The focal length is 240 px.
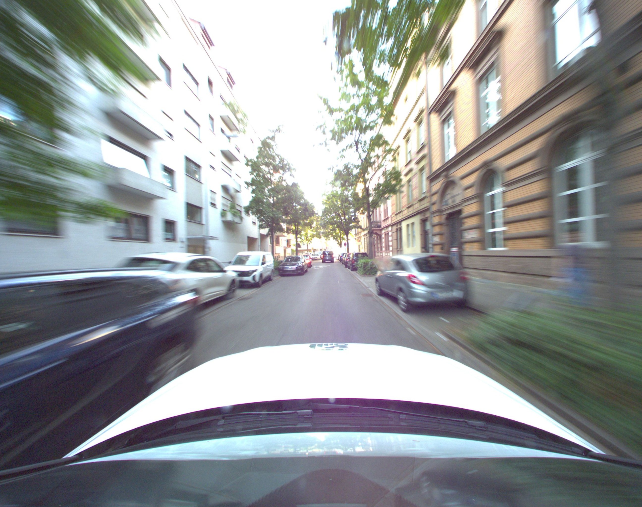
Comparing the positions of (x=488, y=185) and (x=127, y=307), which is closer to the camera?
(x=127, y=307)

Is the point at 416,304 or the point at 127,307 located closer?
the point at 127,307

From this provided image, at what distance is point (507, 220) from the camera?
341 inches

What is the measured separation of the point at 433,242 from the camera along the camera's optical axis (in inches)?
585

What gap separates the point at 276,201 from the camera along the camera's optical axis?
814 inches

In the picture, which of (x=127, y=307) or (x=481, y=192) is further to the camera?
(x=481, y=192)

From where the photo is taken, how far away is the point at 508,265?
28.8 feet

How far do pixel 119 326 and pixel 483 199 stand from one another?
12384mm

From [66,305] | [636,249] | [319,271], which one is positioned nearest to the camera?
[66,305]

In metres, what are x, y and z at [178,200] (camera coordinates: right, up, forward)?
(-8.27, 2.84, 13.49)

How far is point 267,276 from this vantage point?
1358cm

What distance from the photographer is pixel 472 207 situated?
10.9 meters

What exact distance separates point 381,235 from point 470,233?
19.1 meters

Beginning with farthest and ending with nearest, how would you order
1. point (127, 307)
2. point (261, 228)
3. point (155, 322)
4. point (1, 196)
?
point (261, 228)
point (1, 196)
point (155, 322)
point (127, 307)

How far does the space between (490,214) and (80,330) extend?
12.8 metres

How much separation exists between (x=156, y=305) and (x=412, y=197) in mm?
18749

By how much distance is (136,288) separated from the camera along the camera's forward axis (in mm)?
2524

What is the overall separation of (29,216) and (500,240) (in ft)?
43.2

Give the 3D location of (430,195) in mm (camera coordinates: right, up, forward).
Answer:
(6642, 3485, 15136)

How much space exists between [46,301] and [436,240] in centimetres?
1570

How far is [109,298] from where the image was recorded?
2.23m

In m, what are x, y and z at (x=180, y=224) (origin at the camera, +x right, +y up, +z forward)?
(-8.25, 1.53, 13.64)

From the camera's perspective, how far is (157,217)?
11818 mm
